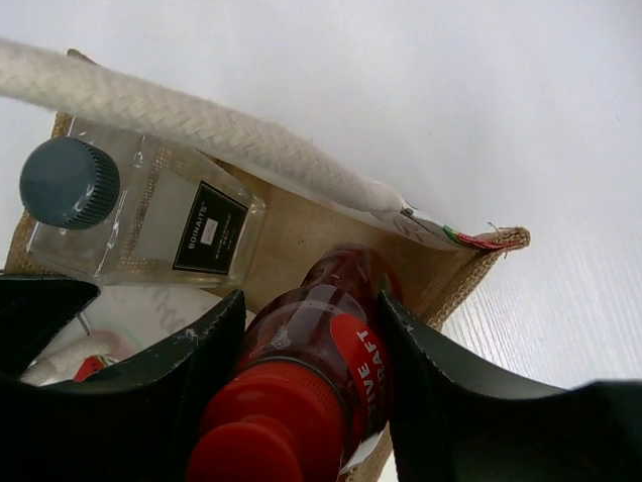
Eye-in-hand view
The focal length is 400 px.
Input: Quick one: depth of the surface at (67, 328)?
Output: 20.6cm.
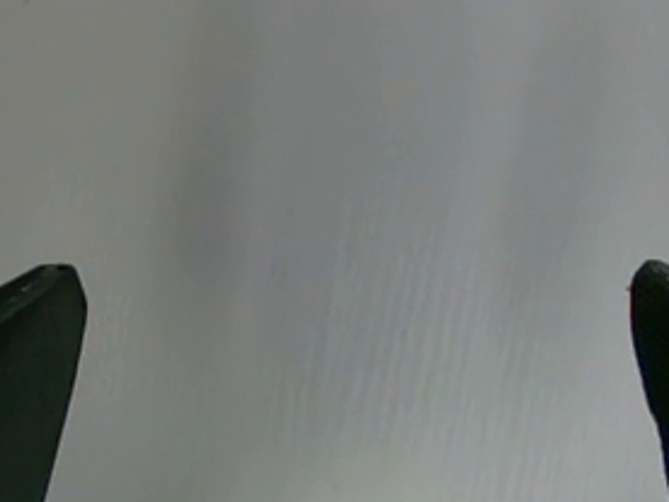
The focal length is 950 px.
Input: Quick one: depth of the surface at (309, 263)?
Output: 36.3cm.
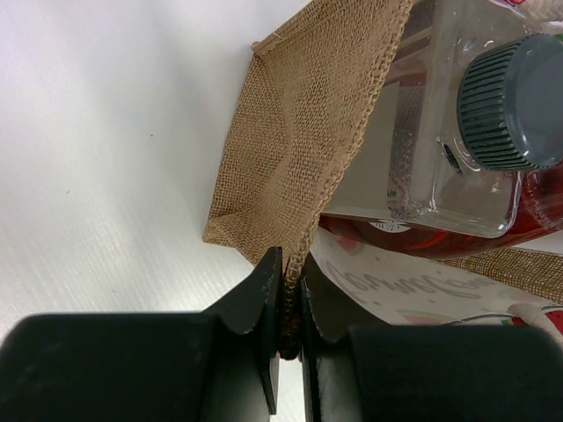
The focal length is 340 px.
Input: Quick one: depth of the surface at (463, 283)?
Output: 21.1cm.
